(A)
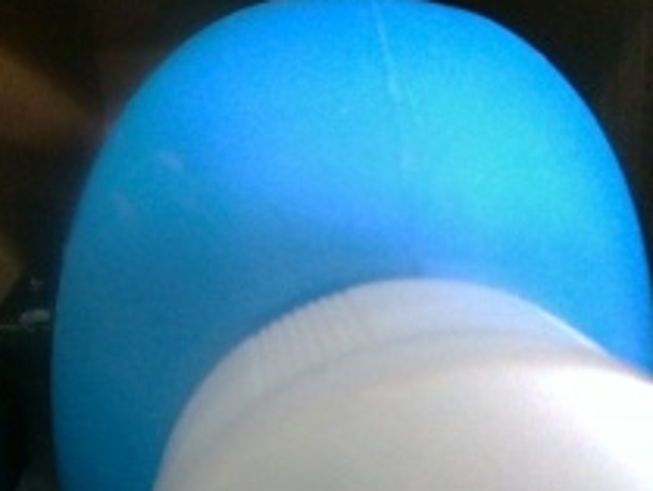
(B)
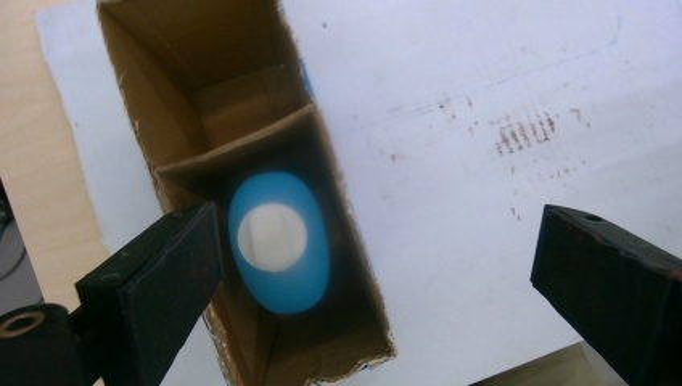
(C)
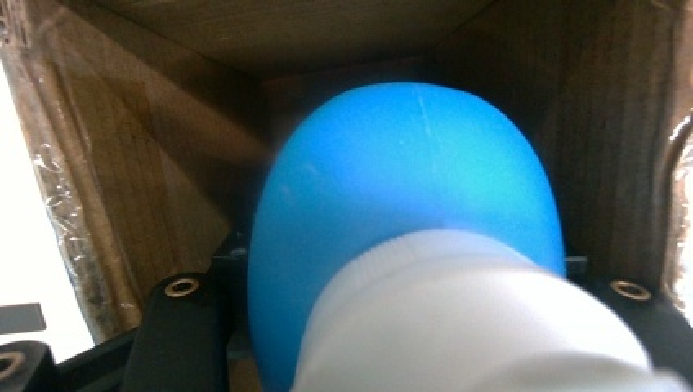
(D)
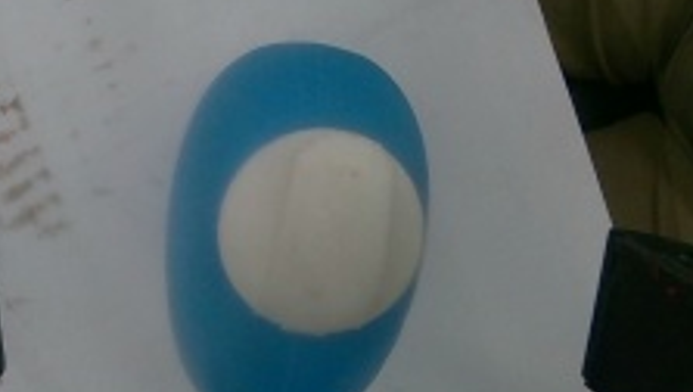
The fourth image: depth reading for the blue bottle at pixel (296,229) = 0.107 m
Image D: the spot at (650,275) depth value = 0.091 m
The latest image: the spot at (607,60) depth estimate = 0.527 m
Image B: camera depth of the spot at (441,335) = 0.382 m
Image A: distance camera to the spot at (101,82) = 0.198 m
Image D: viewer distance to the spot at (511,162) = 0.337 m
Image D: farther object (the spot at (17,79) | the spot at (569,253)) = The spot at (569,253)
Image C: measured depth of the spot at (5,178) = 0.232 m
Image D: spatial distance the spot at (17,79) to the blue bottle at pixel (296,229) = 0.228 m
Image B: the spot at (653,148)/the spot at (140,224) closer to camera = The spot at (140,224)
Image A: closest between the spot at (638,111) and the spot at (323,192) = The spot at (323,192)
